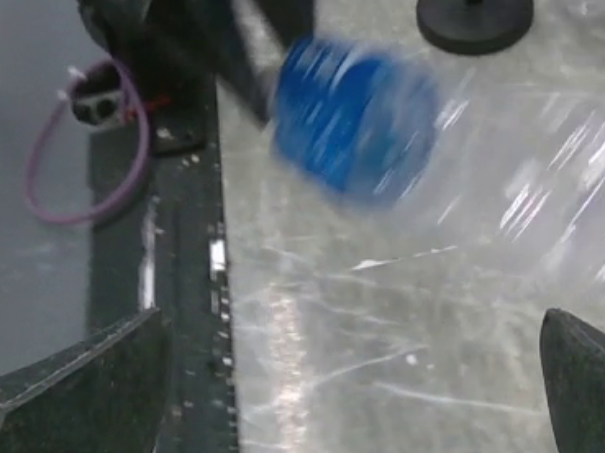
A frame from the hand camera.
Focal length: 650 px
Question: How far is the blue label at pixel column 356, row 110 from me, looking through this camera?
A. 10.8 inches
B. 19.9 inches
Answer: A. 10.8 inches

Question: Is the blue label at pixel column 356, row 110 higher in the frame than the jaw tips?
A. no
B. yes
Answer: B. yes

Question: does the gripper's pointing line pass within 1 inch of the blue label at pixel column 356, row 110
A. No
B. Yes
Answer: A. No

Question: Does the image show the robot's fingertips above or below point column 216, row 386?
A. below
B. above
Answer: B. above

